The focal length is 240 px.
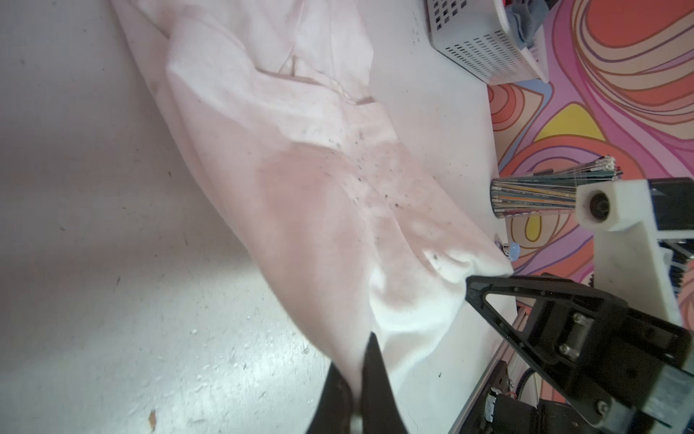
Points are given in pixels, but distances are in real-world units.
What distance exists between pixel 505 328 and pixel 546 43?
656 millimetres

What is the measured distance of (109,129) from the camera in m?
0.124

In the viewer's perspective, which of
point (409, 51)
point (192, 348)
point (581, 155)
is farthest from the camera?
point (581, 155)

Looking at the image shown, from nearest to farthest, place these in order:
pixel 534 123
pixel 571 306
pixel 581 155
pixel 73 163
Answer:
pixel 73 163
pixel 571 306
pixel 581 155
pixel 534 123

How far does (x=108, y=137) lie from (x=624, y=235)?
332mm

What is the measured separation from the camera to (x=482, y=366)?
0.413 meters

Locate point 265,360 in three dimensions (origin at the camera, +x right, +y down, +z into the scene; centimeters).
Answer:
(-5.9, 9.7, 17.1)

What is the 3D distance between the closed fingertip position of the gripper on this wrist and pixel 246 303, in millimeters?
99

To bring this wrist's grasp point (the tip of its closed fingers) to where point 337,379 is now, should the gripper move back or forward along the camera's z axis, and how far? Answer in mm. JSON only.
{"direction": "back", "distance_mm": 24}

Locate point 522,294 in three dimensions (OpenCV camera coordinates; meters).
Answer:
(0.126, 0.055, 0.176)

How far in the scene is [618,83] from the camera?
1.545 feet

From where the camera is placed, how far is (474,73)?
0.488 metres

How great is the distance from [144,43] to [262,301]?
0.157 metres

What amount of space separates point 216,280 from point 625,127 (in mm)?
721

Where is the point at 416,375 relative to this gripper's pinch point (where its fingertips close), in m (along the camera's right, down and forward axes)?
(0.082, 0.129, 0.194)

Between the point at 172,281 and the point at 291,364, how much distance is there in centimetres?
10.1

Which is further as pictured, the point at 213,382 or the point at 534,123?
the point at 534,123

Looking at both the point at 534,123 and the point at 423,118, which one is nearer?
the point at 423,118

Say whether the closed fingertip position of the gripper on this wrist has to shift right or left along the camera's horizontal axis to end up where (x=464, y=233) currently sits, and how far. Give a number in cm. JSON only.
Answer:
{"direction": "right", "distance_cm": 9.4}

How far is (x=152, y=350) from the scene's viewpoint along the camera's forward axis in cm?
13.0

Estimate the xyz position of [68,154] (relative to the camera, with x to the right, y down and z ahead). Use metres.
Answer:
(-0.132, -0.026, 0.114)

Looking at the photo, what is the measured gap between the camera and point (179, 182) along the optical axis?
14.2cm

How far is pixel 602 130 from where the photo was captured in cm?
49.0

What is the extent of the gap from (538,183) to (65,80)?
60.9 centimetres

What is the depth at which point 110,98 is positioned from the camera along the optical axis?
0.125 meters

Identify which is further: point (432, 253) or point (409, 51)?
point (409, 51)

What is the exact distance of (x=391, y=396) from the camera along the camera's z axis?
2.56 inches
